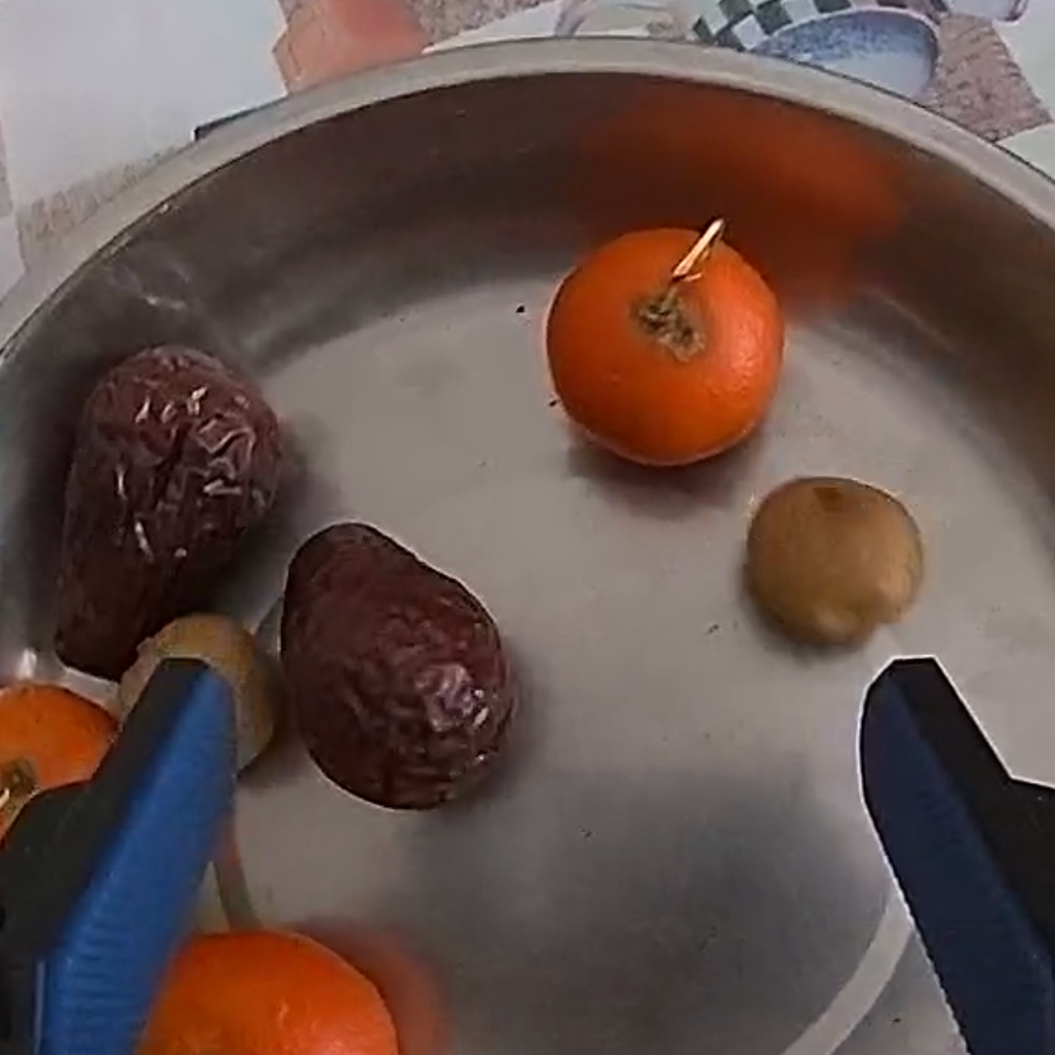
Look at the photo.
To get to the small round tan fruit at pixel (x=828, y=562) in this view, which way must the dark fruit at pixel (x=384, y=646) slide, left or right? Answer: right
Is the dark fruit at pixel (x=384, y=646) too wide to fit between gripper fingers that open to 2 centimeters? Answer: yep
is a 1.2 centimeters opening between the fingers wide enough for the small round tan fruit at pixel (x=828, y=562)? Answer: nope
